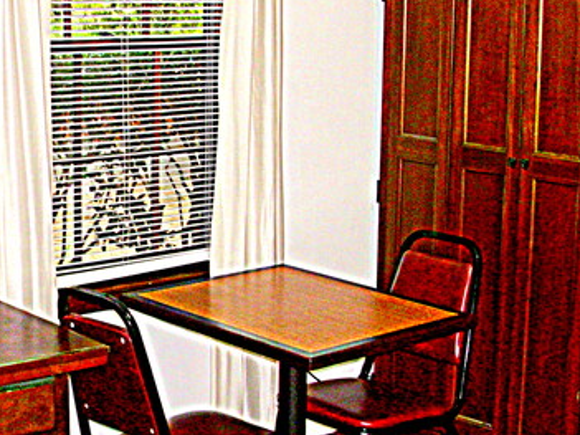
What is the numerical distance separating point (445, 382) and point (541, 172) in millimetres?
758

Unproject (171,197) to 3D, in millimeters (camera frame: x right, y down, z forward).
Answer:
(-395, -66, 4313)

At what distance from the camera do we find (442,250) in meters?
4.56

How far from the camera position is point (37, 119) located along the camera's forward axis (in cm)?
377

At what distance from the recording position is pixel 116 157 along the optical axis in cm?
414

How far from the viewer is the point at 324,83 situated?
15.4ft

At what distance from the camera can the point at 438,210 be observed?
4587 mm

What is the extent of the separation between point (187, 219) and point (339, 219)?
0.69 metres

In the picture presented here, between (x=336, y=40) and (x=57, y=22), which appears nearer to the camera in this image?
(x=57, y=22)

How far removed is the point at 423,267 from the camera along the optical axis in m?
4.26

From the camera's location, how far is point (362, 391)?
414cm

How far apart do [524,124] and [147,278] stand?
52.6 inches

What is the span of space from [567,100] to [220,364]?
56.3 inches

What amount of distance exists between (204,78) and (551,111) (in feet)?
3.74

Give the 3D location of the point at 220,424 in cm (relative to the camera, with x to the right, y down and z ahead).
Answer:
(-20, 60, 378)

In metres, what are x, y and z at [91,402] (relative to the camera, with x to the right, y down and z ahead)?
(-0.54, 0.50, 3.52)

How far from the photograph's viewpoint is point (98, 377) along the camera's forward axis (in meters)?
3.42

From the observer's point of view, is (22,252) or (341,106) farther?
(341,106)

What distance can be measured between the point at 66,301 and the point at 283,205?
99 cm

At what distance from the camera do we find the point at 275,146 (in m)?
4.39

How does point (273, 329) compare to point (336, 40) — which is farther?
point (336, 40)
